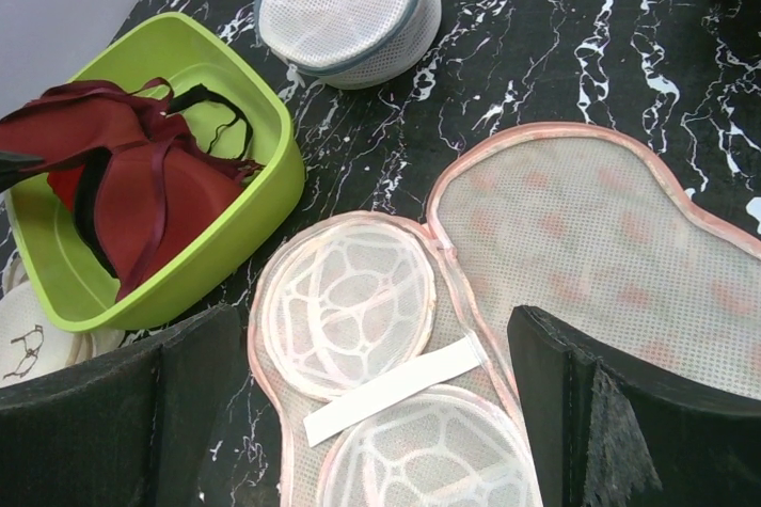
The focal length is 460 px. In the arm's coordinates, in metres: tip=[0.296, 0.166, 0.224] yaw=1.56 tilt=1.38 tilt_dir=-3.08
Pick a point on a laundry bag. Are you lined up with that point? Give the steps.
Laundry bag: pixel (348, 42)
Where the gripper would land if lowered straight down: (475, 412)
Gap right in the image ≈ -0.068 m
Gap up in the image ≈ 0.301 m
Image right, in the arm's axes = (cos(yaw), sin(yaw)) = (cos(1.56), sin(1.56)) = (0.011, 1.000)
Image up, in the arm's axes = (-sin(yaw), cos(yaw)) = (-1.000, 0.011)
Move = gap right * image right + gap up * image up = -0.068 * (0.011, 1.000) + 0.301 * (-1.000, 0.011) = (-0.302, -0.065) m
Goal = tip + move = (0.296, 0.166) + (-0.302, -0.065) = (-0.006, 0.101) m
Length of the move = sqrt((-0.302)^2 + (-0.065)^2) = 0.309 m
Lined up (within 0.02 m)? 0.309 >= 0.02, so no
